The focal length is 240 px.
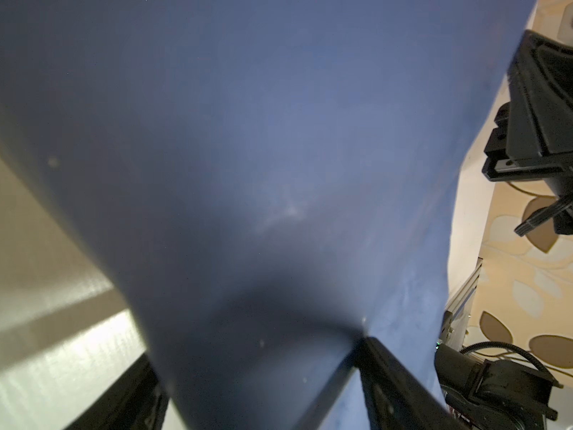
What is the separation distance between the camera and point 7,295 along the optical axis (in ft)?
0.244

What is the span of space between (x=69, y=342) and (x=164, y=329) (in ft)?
0.119

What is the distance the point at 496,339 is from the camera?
25.59 inches

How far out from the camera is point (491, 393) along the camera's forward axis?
0.358 m

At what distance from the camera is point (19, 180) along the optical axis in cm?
7.1

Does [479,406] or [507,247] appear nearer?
[479,406]

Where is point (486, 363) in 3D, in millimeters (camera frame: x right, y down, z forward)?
(303, 212, 392)

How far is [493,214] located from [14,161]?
0.767 metres

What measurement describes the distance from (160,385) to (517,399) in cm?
46.8

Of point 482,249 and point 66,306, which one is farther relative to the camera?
point 482,249

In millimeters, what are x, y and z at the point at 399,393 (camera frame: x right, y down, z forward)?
(31, 46, 68)

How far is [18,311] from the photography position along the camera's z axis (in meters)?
0.077

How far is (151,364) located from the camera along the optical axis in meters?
0.073

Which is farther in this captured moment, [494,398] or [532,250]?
[532,250]

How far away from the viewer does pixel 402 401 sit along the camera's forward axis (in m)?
0.067

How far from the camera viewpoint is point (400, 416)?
0.225ft

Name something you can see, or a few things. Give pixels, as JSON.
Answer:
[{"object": "paper", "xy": [259, 149]}]

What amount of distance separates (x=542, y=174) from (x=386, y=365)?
0.197 metres
